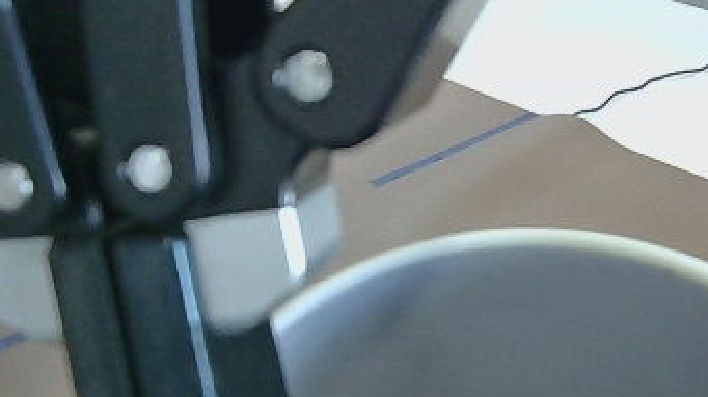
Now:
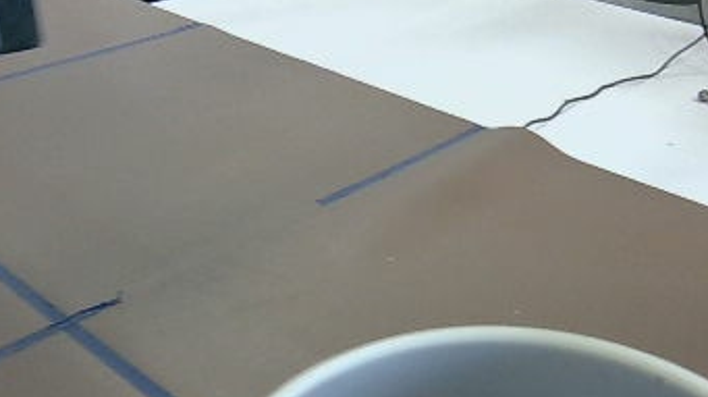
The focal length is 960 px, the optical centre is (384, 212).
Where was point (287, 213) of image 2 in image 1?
[340, 192]
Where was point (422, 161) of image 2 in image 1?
[474, 145]
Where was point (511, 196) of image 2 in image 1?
[564, 183]
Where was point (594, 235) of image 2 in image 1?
[648, 225]
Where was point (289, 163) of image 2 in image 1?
hidden
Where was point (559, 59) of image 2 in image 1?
[607, 50]
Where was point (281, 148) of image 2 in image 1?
hidden
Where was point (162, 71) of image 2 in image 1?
hidden
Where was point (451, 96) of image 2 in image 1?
[498, 84]
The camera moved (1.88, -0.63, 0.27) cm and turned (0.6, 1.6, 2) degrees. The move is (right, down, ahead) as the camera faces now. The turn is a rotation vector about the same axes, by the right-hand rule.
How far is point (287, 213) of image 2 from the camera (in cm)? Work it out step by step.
Same point in image 1: (340, 192)
Lens distortion: small
Without the rotation = (340, 192) rotated by (-0.6, -1.6, -2) degrees = (313, 204)
Shift in x = 313 − 287 = 26 px
Pixels from centre = 313 − 384 = -71 px
Depth = (focal length × move right − pixels from centre × move ahead) / shift = (960 × 1.88 − (-71) × 0.27) / 26 = (1804.8 − (-19.17)) / 26 = 1823.97 / 26 = 70.2 cm
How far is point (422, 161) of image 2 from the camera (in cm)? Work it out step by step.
Same point in image 1: (474, 145)
Lens distortion: small
Without the rotation = (474, 145) rotated by (-0.6, -1.6, -2) degrees = (445, 153)
Shift in x = 445 − 422 = 23 px
Pixels from centre = 445 − 384 = 61 px
Depth = (focal length × move right − pixels from centre × move ahead) / shift = (960 × 1.88 − 61 × 0.27) / 23 = (1804.8 − 16.47) / 23 = 1788.33 / 23 = 77.8 cm
